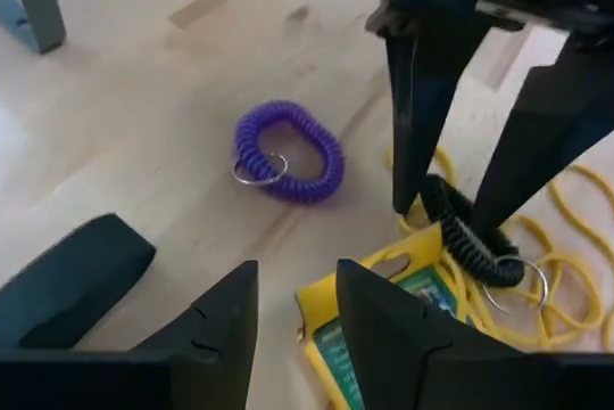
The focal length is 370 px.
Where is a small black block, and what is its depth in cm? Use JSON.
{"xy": [44, 309], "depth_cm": 10.3}
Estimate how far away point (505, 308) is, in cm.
16.0
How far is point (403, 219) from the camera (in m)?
0.169
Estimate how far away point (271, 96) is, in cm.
19.0
